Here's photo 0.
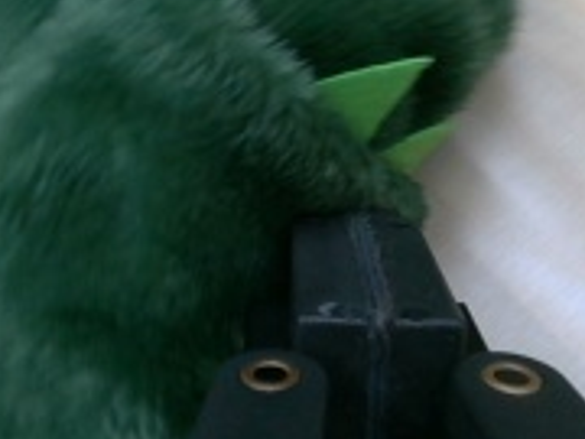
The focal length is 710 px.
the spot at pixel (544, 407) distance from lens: 7cm
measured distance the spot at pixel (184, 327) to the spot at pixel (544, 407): 4cm
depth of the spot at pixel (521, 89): 15cm
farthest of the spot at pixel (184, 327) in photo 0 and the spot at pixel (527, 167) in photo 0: The spot at pixel (527, 167) in photo 0
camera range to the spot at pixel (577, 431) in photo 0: 6cm
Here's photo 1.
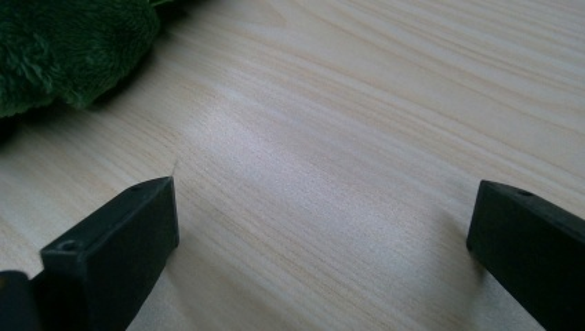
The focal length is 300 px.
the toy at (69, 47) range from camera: 10cm
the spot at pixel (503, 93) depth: 13cm
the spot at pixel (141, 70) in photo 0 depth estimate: 8cm
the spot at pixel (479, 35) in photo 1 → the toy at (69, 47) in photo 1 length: 17cm
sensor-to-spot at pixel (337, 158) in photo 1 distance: 11cm
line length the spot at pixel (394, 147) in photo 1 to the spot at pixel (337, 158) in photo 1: 2cm
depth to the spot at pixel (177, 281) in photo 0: 9cm
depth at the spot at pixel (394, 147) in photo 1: 11cm
